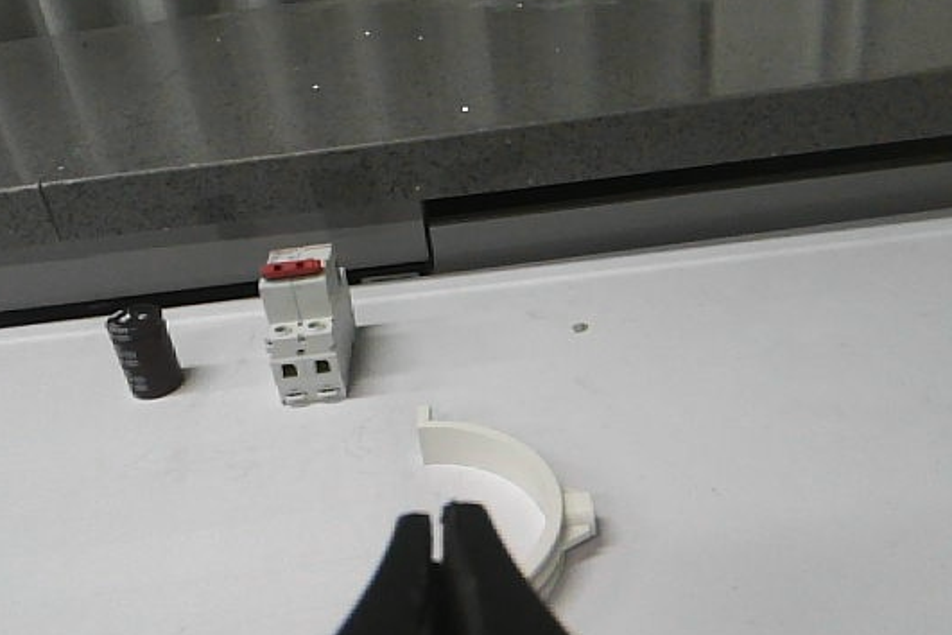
[request] Which direction would be a mistaken instruction for sliding from the black cylinder located at [144, 354] over to the red switch in this image, right or left?
[reply] Left
[request] From the camera's view, does putting your hand on the left side of the red switch and pushing move the red switch toward the black cylinder located at [144, 354]?
[reply] No
